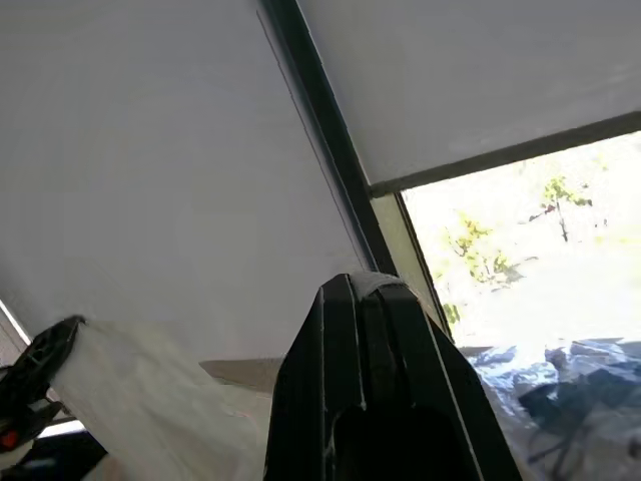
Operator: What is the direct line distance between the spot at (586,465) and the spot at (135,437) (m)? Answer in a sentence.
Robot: Between the spot at (586,465) and the spot at (135,437), the distance is 0.448m.
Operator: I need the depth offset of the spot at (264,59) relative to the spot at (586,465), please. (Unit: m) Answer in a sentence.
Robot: In this image, the spot at (264,59) is behind the spot at (586,465) by roughly 0.335m.
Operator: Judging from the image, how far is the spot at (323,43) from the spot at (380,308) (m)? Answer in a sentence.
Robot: The estimated distance from the spot at (380,308) to the spot at (323,43) is 0.725m.
